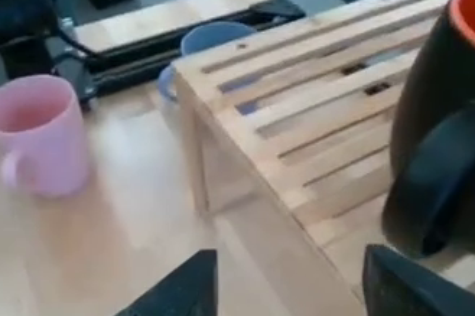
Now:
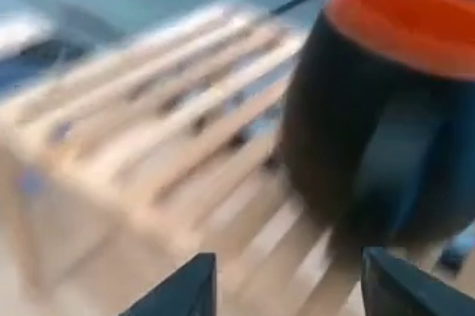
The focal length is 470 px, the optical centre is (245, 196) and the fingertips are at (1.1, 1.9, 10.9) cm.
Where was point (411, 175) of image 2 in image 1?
[451, 180]
